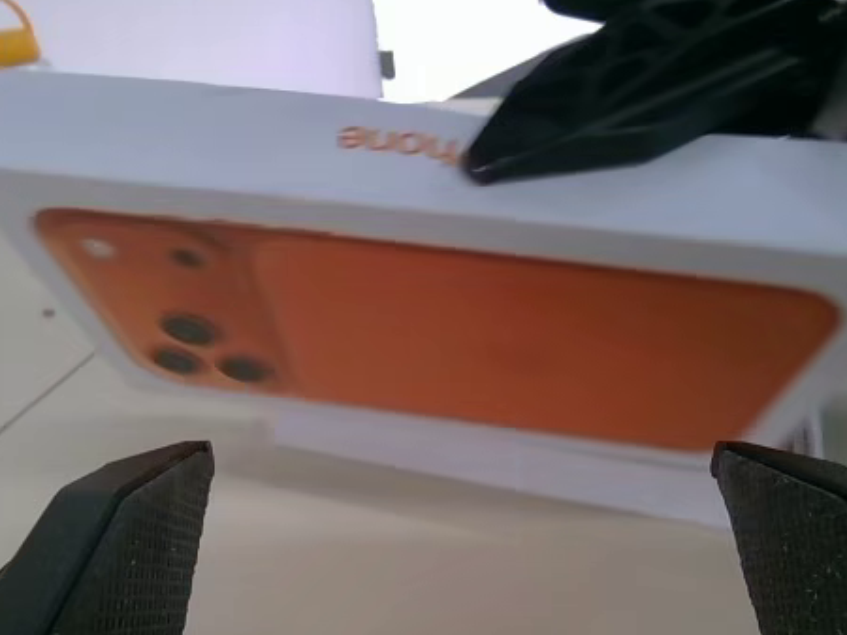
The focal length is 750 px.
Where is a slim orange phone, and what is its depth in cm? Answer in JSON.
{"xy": [285, 323], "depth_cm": 18.5}
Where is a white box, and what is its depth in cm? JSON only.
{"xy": [623, 285], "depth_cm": 14.0}
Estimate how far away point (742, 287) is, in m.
0.14
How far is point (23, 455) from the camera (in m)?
0.27
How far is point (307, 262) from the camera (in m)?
0.16
